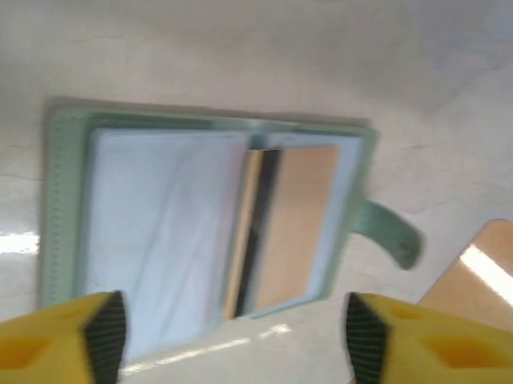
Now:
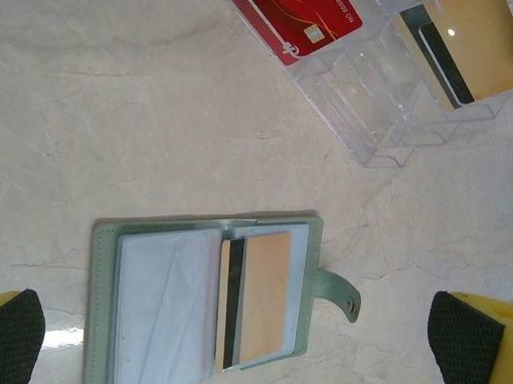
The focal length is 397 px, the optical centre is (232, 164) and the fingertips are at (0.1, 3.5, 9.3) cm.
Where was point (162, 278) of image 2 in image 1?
[158, 199]
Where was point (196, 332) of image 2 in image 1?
[201, 275]
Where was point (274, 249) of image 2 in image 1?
[315, 168]
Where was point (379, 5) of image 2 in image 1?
out of view
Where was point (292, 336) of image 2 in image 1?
[318, 278]
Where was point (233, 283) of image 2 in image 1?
[257, 212]
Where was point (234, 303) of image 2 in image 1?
[254, 238]
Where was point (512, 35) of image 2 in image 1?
out of view
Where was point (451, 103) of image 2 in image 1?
out of view
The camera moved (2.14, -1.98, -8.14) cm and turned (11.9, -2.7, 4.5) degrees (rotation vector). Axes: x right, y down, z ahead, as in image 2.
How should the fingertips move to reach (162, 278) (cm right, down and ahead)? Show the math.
In image 1: (158, 199)
Lens distortion: small
Corrected for the turn = (158, 199) rotated by (-11.9, 2.7, -4.5) degrees = (181, 290)
Disparity in x = 181 - 162 = 19 px
Pixels from centre = 181 - 232 = -51 px
Depth = (focal length · move right - pixels from centre · move ahead) / disparity = (397 · 2.14 - (-51) · (-8.14)) / 19 = (849.58 - 415.14) / 19 = 434.44 / 19 = 22.9 cm
Right of the camera = (x - centre x) · depth / focal length = (162 - 232) · 22.9 / 397 = -4.0 cm
Down from the camera = (y - centre y) · depth / focal length = (278 - 164) · 22.9 / 397 = 6.6 cm
Offset = (right, down, depth) - fingertips = (-4.0, 6.6, 22.9) - (0.1, 3.5, 9.3) = (-4.1, 3.1, 13.6) cm
Would closing now pinch that exact spot? no
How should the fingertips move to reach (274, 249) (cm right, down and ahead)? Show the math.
In image 1: (315, 168)
Lens distortion: small
Corrected for the turn = (315, 168) rotated by (-11.9, 2.7, -4.5) degrees = (340, 245)
Disparity in x = 340 - 274 = 66 px
Pixels from centre = 340 - 232 = 108 px
Depth = (focal length · move right - pixels from centre · move ahead) / disparity = (397 · 2.14 - 108 · (-8.14)) / 66 = (849.58 - (-879.12)) / 66 = 1728.7 / 66 = 26.2 cm
Right of the camera = (x - centre x) · depth / focal length = (274 - 232) · 26.2 / 397 = 2.8 cm
Down from the camera = (y - centre y) · depth / focal length = (249 - 164) · 26.2 / 397 = 5.6 cm
Offset = (right, down, depth) - fingertips = (2.8, 5.6, 26.2) - (0.1, 3.5, 9.3) = (2.7, 2.1, 16.9) cm
Would closing now pinch that exact spot? no
